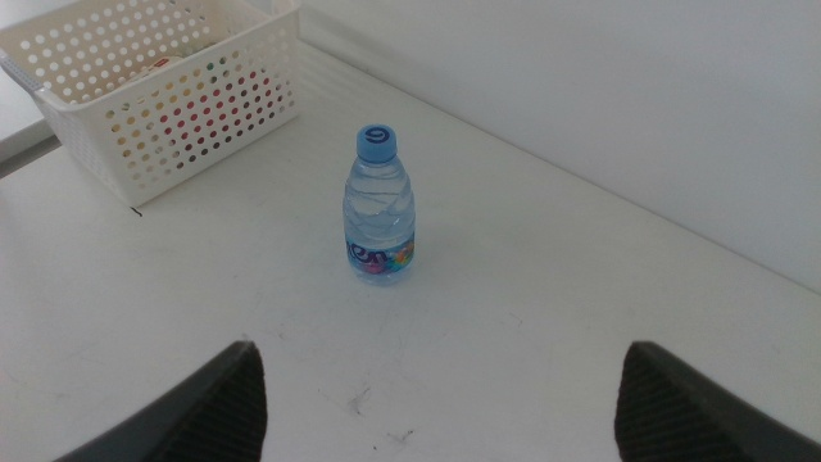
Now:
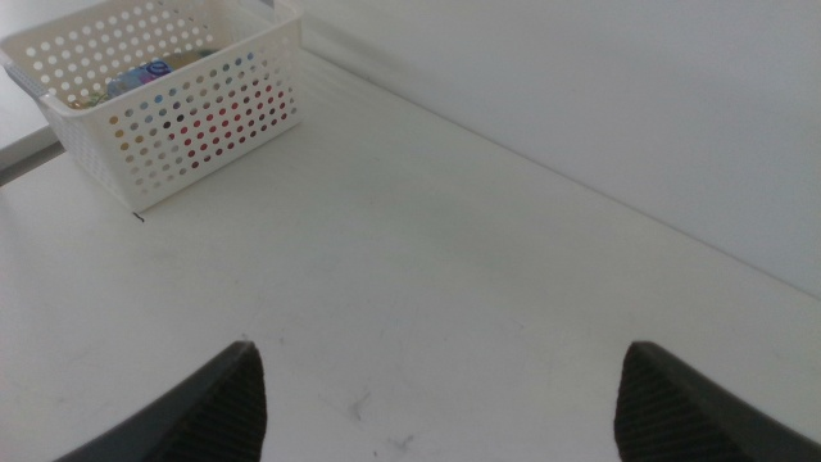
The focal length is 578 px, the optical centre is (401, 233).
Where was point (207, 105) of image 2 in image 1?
[204, 99]
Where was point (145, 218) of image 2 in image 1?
[143, 213]
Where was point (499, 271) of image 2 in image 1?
[499, 265]
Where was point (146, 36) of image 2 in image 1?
[142, 28]
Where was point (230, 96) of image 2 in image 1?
[227, 90]
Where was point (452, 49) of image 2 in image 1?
[451, 41]
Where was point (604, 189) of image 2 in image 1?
[604, 182]
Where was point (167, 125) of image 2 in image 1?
[163, 119]
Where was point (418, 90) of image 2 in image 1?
[417, 82]
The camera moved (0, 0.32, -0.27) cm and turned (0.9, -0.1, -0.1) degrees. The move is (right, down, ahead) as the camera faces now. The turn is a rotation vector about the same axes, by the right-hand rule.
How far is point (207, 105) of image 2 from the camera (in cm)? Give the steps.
Same point in image 1: (204, 99)
Lens distortion: small
With the camera's turn undone = (204, 99) rotated by (-0.9, 0.1, 0.1) degrees = (206, 108)
Shift in y = 108 - 105 = 3 px, too small to triangulate
Depth ≈ 59.8 cm
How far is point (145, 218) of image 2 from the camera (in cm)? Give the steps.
Same point in image 1: (143, 213)
Lens distortion: small
With the camera's turn undone = (143, 213) rotated by (-0.9, 0.1, 0.1) degrees = (144, 222)
Shift in y = 222 - 218 = 4 px, too small to triangulate
Depth ≈ 61.3 cm
